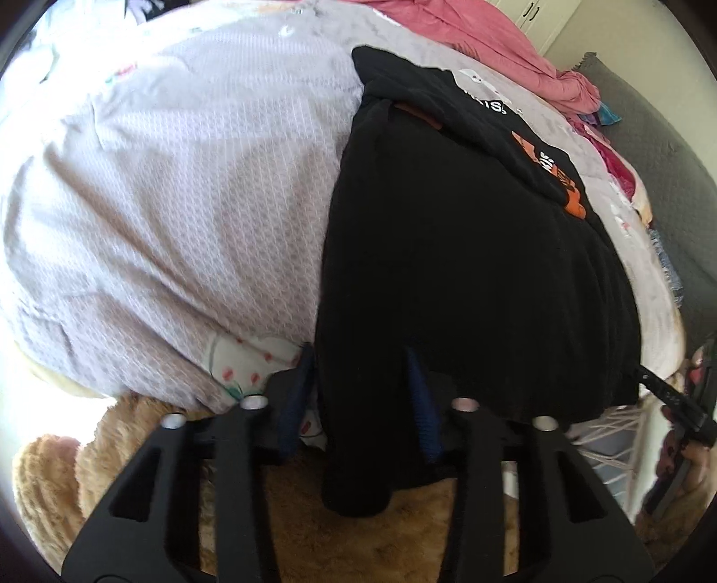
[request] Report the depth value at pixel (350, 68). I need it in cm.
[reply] approximately 23.3 centimetres
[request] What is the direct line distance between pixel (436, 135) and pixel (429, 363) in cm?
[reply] approximately 18.4 centimetres
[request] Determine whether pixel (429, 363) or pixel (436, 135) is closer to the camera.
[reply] pixel (429, 363)
